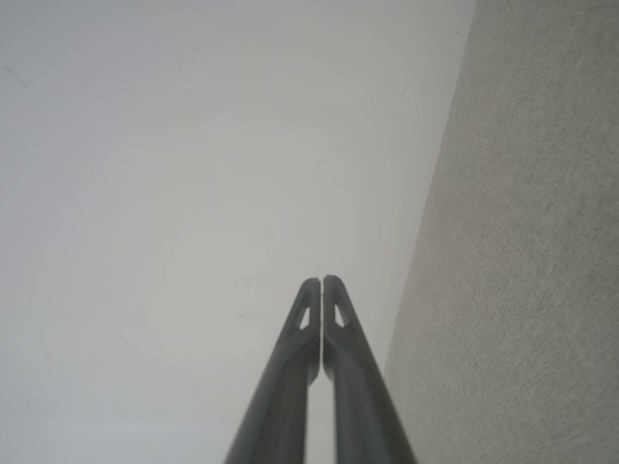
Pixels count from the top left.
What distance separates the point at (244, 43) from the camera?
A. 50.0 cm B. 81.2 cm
A.

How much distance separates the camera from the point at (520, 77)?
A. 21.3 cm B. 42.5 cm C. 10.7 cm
A.

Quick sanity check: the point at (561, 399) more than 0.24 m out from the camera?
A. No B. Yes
A.

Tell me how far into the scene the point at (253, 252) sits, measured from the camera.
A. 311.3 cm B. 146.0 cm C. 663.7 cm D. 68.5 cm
D.

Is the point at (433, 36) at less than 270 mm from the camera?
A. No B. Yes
A.

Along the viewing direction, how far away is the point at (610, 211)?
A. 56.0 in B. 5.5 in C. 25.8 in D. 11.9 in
B.

